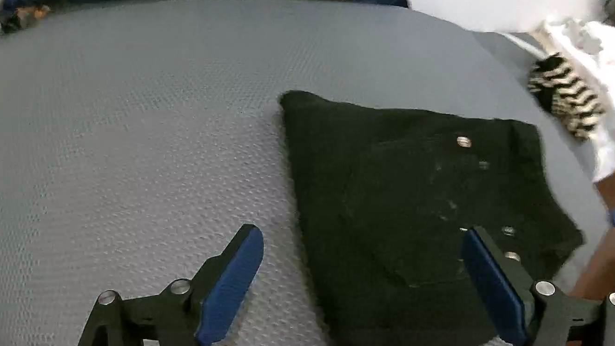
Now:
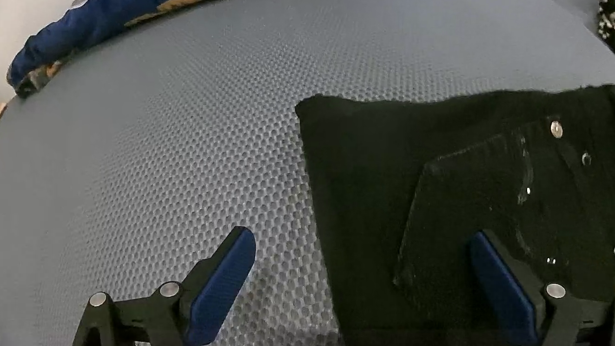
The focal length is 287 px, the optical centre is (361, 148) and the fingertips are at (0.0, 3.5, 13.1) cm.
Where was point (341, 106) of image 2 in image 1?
[317, 101]
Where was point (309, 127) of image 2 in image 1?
[293, 113]
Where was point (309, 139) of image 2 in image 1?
[290, 125]
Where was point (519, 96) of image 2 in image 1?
[441, 117]
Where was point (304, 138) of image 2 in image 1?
[286, 124]
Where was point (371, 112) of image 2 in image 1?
[338, 109]
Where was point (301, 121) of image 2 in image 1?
[284, 109]
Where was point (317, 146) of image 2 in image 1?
[295, 129]
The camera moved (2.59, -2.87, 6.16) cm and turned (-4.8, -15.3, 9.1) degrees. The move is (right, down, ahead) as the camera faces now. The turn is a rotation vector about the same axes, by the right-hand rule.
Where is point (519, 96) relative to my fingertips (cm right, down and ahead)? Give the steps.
Match in image 1: (441, 117)
Lens distortion: too large to triangulate
Depth by eye ≈ 16.1 cm
Right of the camera ≈ 10.1 cm
Down from the camera ≈ -3.3 cm
From the fingertips = (right, down, depth) - fingertips = (10.1, -3.3, 16.1) - (0.0, 3.5, 13.1) = (10.1, -6.8, 3.0) cm
Would closing now pinch that exact spot? no
